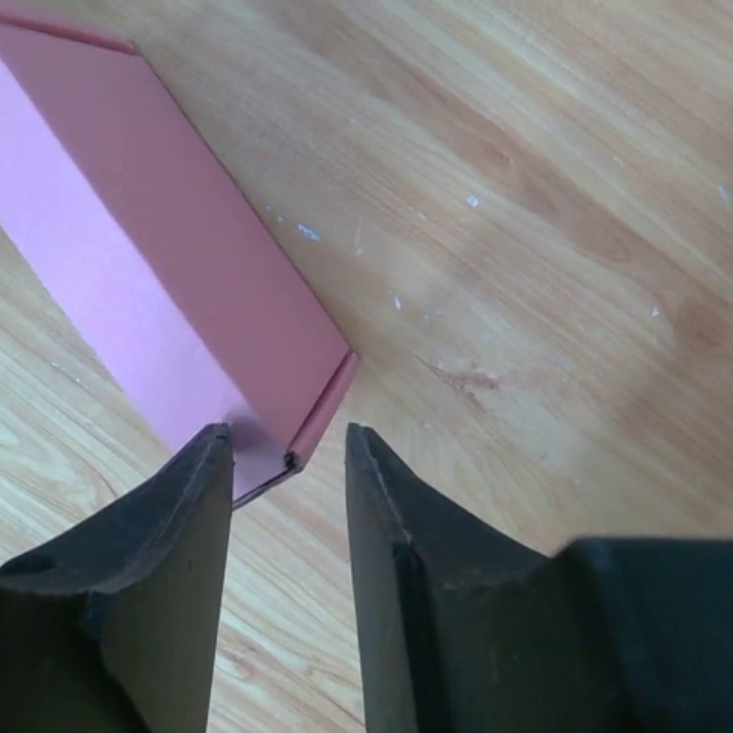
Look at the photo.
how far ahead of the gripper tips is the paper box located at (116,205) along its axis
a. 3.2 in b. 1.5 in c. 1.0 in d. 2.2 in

b.

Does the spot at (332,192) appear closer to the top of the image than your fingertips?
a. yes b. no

a.

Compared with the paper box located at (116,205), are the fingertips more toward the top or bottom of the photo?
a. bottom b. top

a.

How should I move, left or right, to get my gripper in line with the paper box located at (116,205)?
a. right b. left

b.

